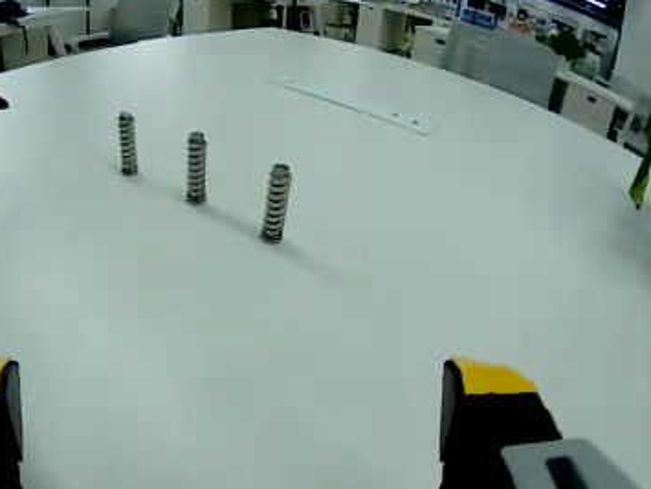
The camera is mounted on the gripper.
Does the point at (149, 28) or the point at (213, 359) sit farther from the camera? point at (149, 28)
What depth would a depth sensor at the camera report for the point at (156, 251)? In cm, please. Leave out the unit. 25.0
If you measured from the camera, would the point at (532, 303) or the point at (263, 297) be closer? point at (263, 297)
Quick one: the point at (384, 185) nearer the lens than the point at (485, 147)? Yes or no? Yes.
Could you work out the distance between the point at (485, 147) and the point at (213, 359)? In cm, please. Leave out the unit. 49.8
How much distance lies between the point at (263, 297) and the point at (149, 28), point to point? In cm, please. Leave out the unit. 252.9
